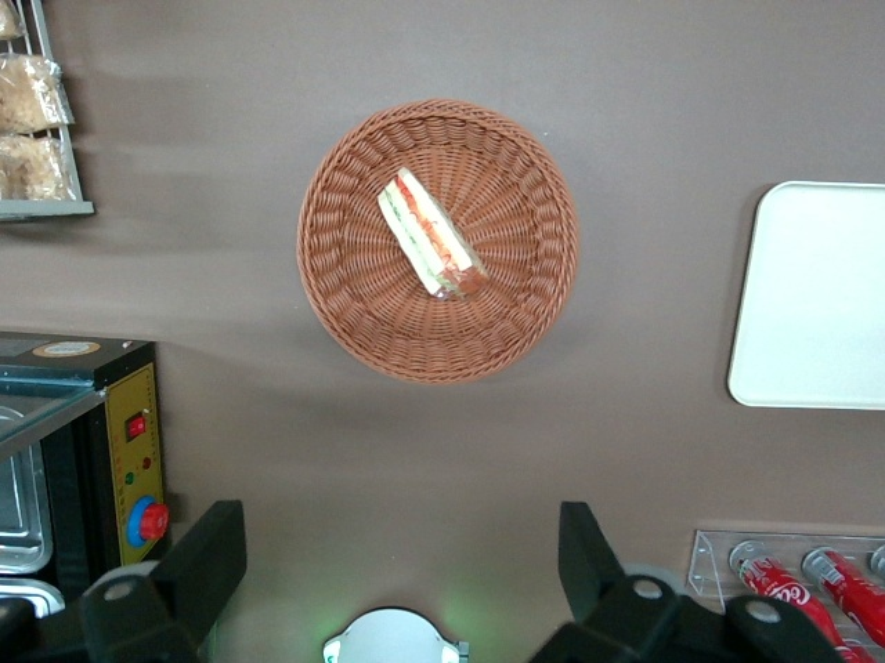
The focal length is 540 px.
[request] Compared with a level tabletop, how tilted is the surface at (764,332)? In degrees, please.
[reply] 0
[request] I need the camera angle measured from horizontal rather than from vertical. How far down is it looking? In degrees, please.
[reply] 77
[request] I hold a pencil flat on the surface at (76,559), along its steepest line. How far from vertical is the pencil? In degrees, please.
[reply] 84
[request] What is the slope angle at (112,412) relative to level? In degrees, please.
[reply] 89
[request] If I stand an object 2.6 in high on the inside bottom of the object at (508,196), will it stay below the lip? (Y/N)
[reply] N.
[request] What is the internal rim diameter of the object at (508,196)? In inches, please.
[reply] 10.9
